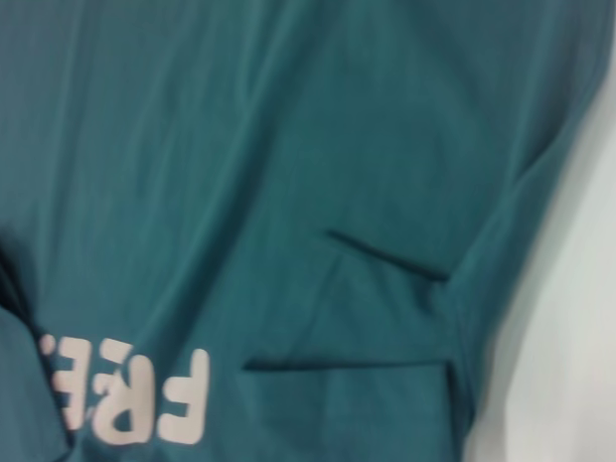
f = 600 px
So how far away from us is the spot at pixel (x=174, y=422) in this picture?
It's roughly 12.5 inches from the lens.
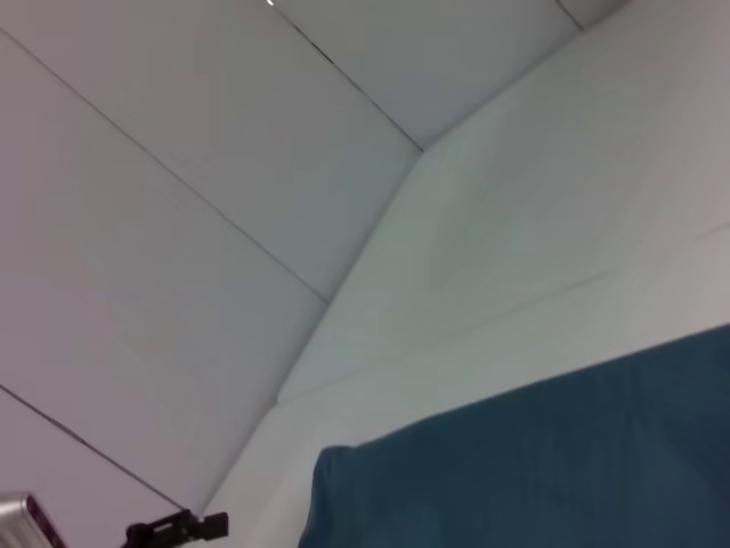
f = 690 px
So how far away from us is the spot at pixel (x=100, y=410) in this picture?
It's roughly 37.4 inches from the lens.
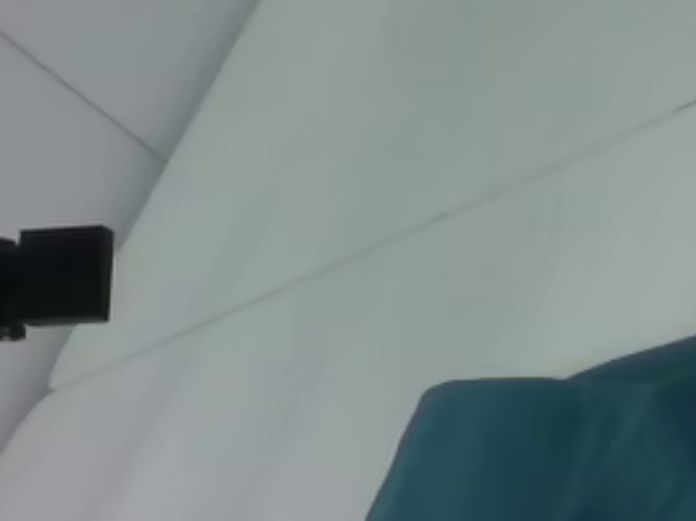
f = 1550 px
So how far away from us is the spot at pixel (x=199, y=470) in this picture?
It's roughly 29.0 inches from the lens.
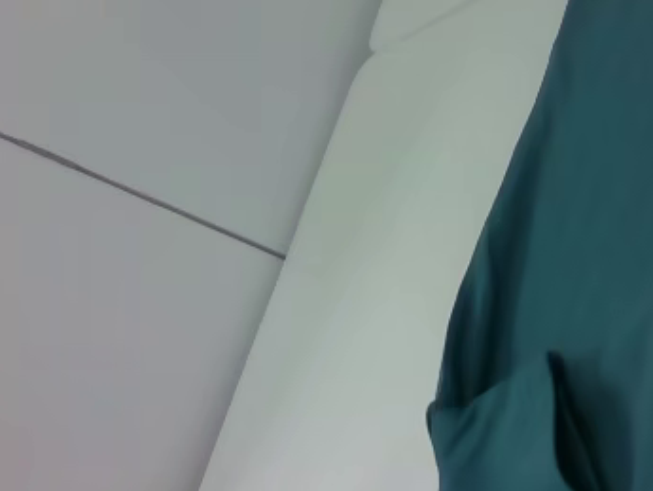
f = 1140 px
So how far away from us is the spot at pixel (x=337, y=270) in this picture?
It's roughly 34.0 inches from the lens.
